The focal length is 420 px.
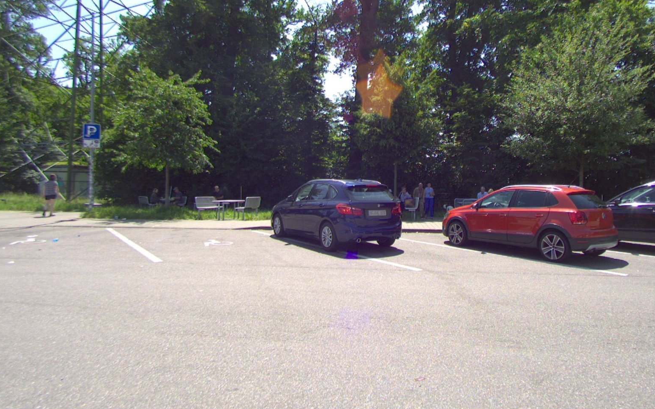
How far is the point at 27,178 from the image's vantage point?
49.9 m

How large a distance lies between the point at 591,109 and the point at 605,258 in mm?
9208

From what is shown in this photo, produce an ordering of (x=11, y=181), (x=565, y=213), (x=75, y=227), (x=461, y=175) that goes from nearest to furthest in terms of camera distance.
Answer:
(x=565, y=213)
(x=75, y=227)
(x=461, y=175)
(x=11, y=181)

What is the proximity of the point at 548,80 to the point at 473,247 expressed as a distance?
1133 cm

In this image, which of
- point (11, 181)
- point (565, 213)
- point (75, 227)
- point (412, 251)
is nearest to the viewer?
point (565, 213)

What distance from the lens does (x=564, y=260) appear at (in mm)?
8060

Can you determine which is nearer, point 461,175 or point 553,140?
point 553,140

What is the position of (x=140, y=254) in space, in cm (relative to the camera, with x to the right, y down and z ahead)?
(-376, 96, 877)

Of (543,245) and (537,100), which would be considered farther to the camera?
(537,100)

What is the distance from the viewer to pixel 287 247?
975 centimetres

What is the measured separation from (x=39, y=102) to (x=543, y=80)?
60.0 metres

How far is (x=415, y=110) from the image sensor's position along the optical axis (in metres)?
17.5

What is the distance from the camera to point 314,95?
27.0m

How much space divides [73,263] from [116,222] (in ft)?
26.2

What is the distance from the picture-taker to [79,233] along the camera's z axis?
12394 mm

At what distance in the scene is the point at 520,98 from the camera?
18147 mm

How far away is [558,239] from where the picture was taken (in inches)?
318

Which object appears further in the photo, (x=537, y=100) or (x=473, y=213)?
(x=537, y=100)

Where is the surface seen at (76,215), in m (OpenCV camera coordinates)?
(-10.30, 0.44, 17.91)

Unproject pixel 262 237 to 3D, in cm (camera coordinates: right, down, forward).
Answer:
(-174, 84, 1158)

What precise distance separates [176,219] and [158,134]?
14.0ft

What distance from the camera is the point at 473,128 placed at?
2484cm

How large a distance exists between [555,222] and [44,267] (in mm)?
9302
